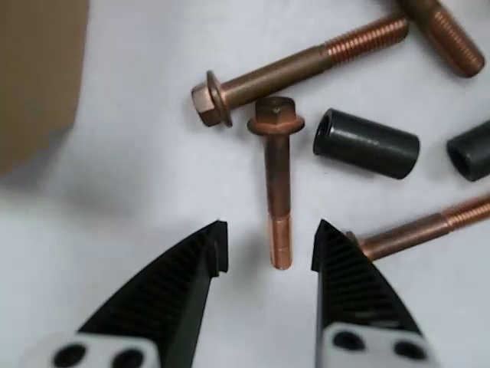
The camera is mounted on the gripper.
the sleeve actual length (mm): 37
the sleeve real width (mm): 17
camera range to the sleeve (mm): 121
